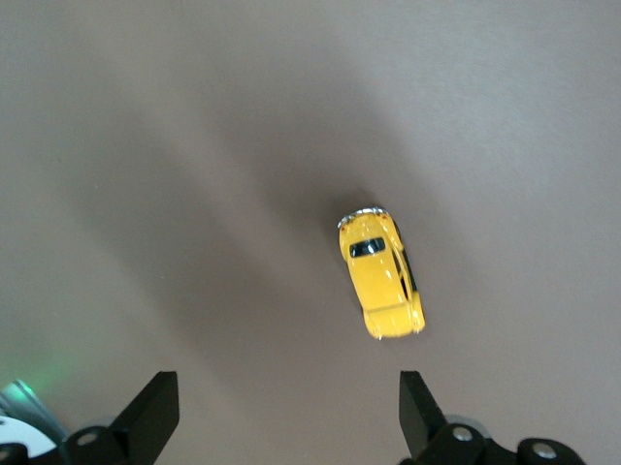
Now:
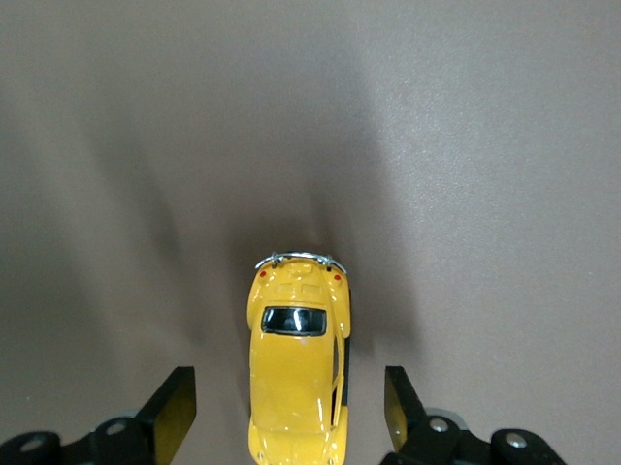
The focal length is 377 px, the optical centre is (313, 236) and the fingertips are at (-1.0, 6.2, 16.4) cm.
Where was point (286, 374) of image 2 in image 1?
[372, 277]
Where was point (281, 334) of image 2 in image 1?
[362, 257]
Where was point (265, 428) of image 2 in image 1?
[370, 310]
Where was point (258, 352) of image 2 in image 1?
[353, 270]
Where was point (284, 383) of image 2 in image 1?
[372, 283]
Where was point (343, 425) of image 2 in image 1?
[417, 300]
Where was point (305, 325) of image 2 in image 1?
[374, 248]
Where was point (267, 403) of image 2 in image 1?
[367, 297]
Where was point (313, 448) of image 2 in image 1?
[402, 316]
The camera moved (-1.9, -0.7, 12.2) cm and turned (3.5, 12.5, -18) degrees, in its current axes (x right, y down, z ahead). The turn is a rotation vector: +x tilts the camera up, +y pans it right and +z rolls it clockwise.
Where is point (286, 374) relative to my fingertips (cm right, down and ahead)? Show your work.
In image 1: (372, 277)
Lens distortion: small
With the camera's turn undone = (372, 277) rotated by (-3.5, -12.5, 18) degrees = (272, 303)
Parallax in y = 303 - 374 = -71 px
Pixels from centre = 303 - 236 = 67 px
Depth = (focal length · move down - pixels from centre · move ahead) / parallax = (377 · (-0.7) - 67 · 12.2) / (-71) = (-263.9 - 817.4) / (-71) = -1081.3 / (-71) = 15.2 cm
Right of the camera = (x - centre x) · depth / focal length = (286 - 313) · 15.2 / 377 = -1.1 cm
Down from the camera = (y - centre y) · depth / focal length = (374 - 236) · 15.2 / 377 = 5.6 cm
Offset = (right, down, depth) - fingertips = (-1.1, 5.6, 15.2) - (-1.0, 6.2, 16.4) = (-0.1, -0.6, -1.2) cm
If I closed now, would that point be between the fingertips? yes
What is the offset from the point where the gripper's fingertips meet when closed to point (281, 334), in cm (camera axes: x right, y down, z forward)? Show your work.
In image 1: (362, 257)
Lens distortion: small
With the camera's turn undone = (362, 257) rotated by (-3.5, -12.5, 18) degrees = (268, 281)
Parallax in y = 281 - 334 = -53 px
Pixels from centre = 281 - 236 = 45 px
Depth = (focal length · move down - pixels from centre · move ahead) / parallax = (377 · (-0.7) - 45 · 12.2) / (-53) = (-263.9 - 549) / (-53) = -812.9 / (-53) = 15.3 cm
Right of the camera = (x - centre x) · depth / focal length = (281 - 313) · 15.3 / 377 = -1.3 cm
Down from the camera = (y - centre y) · depth / focal length = (334 - 236) · 15.3 / 377 = 4.0 cm
Offset = (right, down, depth) - fingertips = (-1.3, 4.0, 15.3) - (-1.0, 6.2, 16.4) = (-0.3, -2.2, -1.1) cm
If I closed now, would that point be between the fingertips? no
